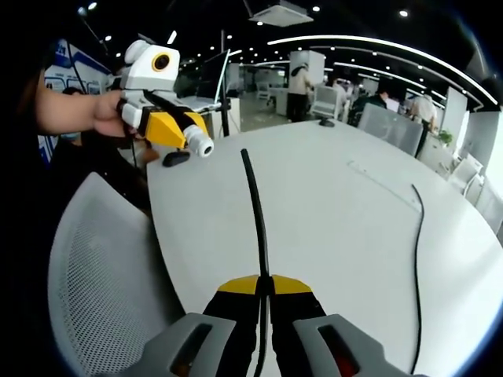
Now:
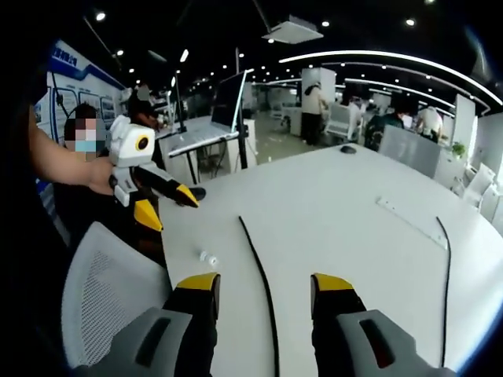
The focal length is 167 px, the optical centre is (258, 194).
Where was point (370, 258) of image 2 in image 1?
[340, 207]
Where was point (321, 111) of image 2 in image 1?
[307, 91]
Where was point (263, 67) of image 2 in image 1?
[251, 49]
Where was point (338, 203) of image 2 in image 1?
[311, 163]
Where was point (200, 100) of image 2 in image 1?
[186, 81]
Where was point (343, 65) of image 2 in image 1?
[332, 49]
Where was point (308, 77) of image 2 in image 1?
[296, 59]
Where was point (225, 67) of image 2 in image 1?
[212, 48]
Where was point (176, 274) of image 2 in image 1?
[160, 221]
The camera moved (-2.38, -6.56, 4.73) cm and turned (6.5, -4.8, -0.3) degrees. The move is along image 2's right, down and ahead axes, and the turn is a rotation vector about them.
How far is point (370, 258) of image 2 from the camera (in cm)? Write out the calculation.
Match in image 1: (340, 207)
Lens distortion: too large to triangulate
Depth ≈ 27.4 cm
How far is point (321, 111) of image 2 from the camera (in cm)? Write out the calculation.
Match in image 1: (307, 91)
Lens distortion: too large to triangulate
Depth ≈ 297.0 cm
